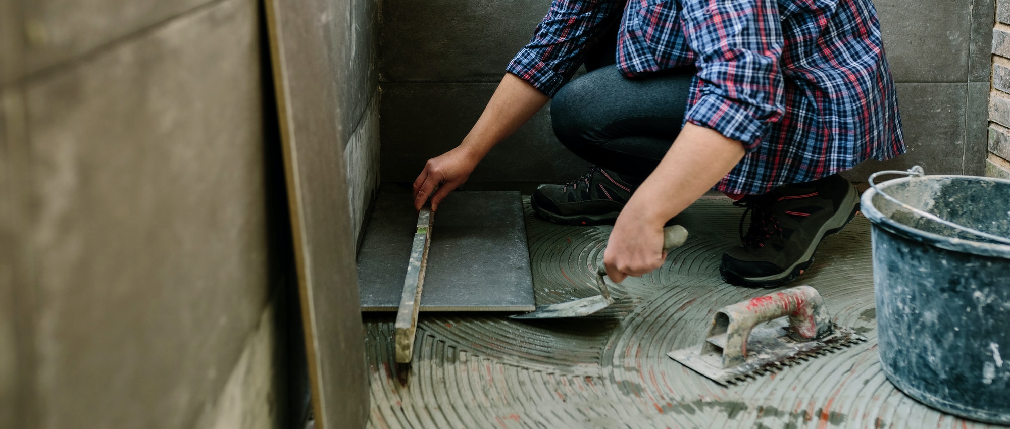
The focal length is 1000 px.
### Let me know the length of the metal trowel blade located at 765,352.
It comes to about 28 cm.

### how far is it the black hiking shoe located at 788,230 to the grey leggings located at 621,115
Roughly 34 cm.

